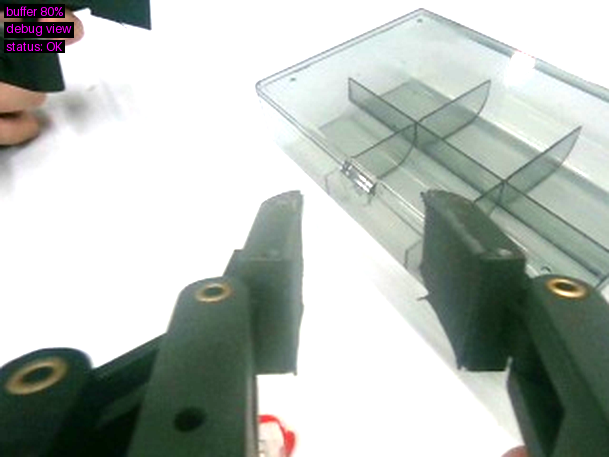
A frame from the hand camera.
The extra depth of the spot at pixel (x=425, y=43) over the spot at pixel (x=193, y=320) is nineteen centimetres.
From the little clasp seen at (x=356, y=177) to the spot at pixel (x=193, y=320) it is twelve centimetres.
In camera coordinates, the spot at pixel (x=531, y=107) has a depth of twenty-two centimetres.
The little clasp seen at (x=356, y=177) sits seventeen centimetres from the camera.
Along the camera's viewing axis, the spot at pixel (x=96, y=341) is nineteen centimetres out.
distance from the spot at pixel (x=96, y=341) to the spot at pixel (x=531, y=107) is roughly twenty-five centimetres
